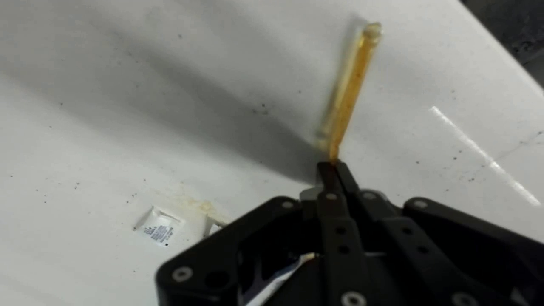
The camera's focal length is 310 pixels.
Input: Measure the straight-line distance from the thin amber stick at column 355, row 80 to the small white packet at column 160, row 228. (in inches) Just the number.
Output: 6.4
Input: Is it the thin amber stick at column 355, row 80 or the small white packet at column 160, row 228 that's closer to the camera?
Output: thin amber stick
Input: Pixel column 368, row 43 and pixel column 73, row 208: distance in inches? Just the number.
Output: 8.7
Input: How far is pixel column 392, row 57 from where the picture was taken in inches? Just the number.
Output: 5.2
Input: Work out whether pixel column 73, row 208 or pixel column 1, row 127 is the more distant one.
Output: pixel column 73, row 208
Input: Depth to pixel column 216, row 95, please. (in inches) Just the number.
Output: 6.1
